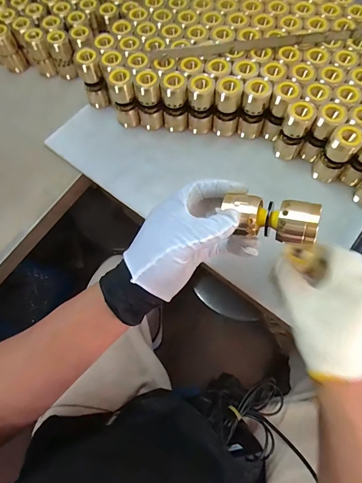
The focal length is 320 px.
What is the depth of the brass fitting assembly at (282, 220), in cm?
30.2
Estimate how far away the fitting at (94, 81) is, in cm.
54.4
